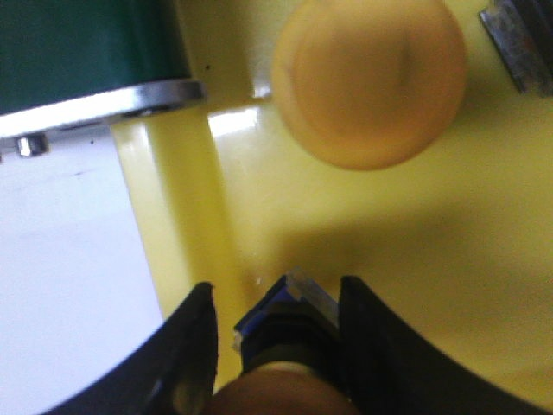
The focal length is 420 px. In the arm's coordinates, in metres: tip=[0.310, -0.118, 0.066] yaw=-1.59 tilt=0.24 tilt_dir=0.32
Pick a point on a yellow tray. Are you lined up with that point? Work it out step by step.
Yellow tray: at (446, 231)
Where the gripper would land: (284, 314)
Error right in the image ≈ 0.059 m
Error up in the image ≈ 0.010 m
Image right, in the arm's axes = (cos(yaw), sin(yaw)) = (cos(-1.59), sin(-1.59)) = (-0.019, -1.000)
Image up, in the arm's axes = (-sin(yaw), cos(yaw)) = (1.000, -0.019)
Move = error right × image right + error up × image up = 0.059 × (-0.019, -1.000) + 0.010 × (1.000, -0.019) = (0.009, -0.059) m
New position = tip + move = (0.310, -0.118) + (0.009, -0.059) = (0.319, -0.177) m
Distance to move = √(0.009² + (-0.059)²) = 0.060 m
Lined up (within 0.02 m)? 0.060 ≥ 0.02, so no
